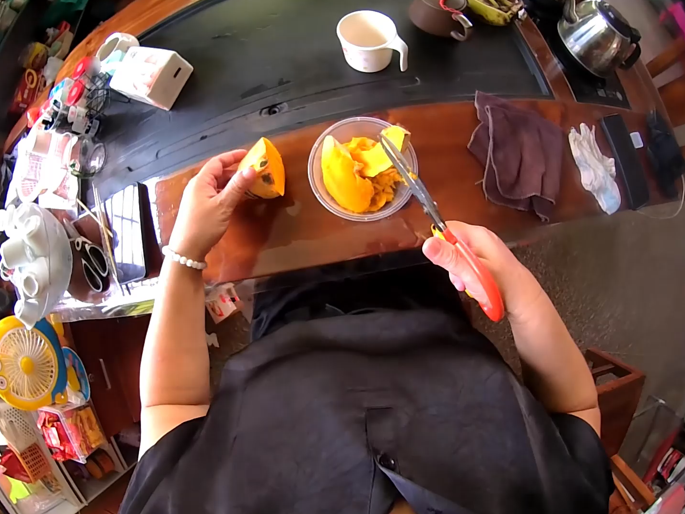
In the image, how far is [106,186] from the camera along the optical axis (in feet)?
1.351

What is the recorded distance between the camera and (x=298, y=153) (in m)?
0.364

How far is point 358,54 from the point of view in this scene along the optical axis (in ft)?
1.029

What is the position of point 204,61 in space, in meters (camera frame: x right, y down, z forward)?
(-0.228, -0.346, 0.391)

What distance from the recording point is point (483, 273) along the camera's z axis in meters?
0.226

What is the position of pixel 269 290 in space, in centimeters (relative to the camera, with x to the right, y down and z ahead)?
(-13.6, 6.2, 53.4)

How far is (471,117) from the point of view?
339mm

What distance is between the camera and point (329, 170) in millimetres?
315

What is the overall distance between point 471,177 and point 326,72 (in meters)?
0.255

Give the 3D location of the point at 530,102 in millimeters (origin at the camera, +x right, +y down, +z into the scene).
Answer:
(288, -230, 332)

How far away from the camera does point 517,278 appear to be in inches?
9.13

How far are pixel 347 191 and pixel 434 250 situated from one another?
0.129 metres

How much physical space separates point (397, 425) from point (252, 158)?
31.0 centimetres

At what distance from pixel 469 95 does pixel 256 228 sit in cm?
37.6

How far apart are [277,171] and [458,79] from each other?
0.996 feet

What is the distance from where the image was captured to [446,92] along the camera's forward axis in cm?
35.6

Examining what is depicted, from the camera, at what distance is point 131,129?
41.1 cm

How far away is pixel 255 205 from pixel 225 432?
31.8cm
